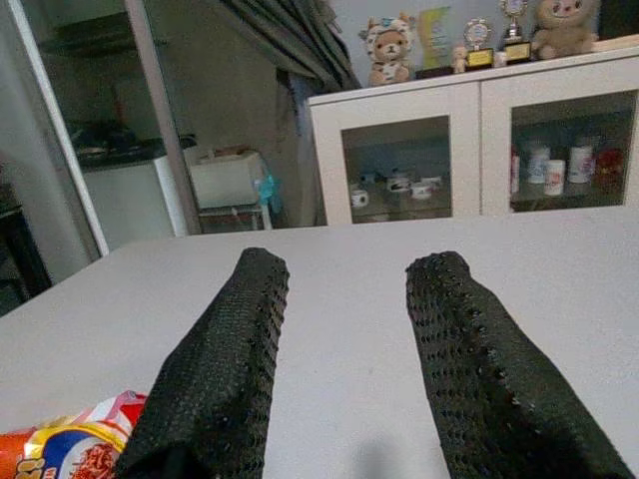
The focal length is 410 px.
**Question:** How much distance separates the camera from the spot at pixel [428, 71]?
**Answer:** Close to 98.5 cm.

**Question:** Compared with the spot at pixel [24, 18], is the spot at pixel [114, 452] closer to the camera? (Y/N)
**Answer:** Y

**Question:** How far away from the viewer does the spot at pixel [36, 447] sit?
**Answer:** 21.9 cm, roughly.

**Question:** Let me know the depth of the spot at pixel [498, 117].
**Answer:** Maybe 82.0 cm.

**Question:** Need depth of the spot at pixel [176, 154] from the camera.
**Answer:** Close to 127.1 cm.

